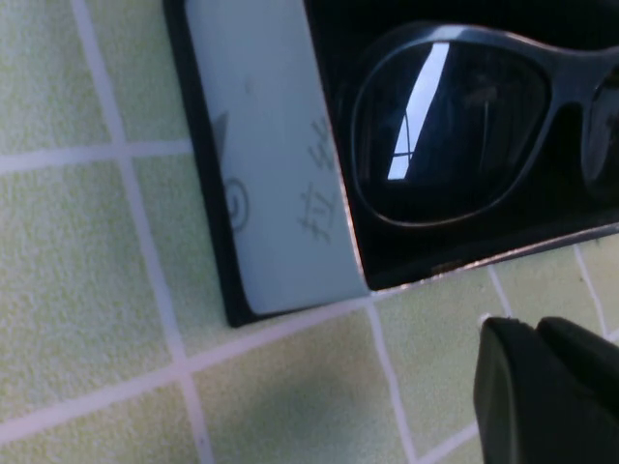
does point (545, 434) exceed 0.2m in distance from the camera No.
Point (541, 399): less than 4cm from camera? No.
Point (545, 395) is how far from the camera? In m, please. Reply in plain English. The camera sees point (545, 395) at a depth of 0.083m.
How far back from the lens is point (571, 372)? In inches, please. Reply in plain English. Point (571, 372) sits 3.6in from the camera.
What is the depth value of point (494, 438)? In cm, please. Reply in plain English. From the lens, point (494, 438) is about 10.2cm away.
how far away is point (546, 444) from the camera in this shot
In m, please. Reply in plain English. Point (546, 444) lies at roughly 0.071m from the camera.
